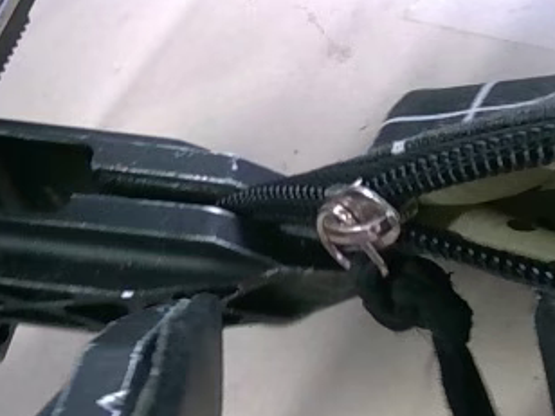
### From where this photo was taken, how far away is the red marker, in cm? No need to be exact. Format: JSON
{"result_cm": null}

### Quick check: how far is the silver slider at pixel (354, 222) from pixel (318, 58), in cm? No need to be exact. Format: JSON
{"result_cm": 16}

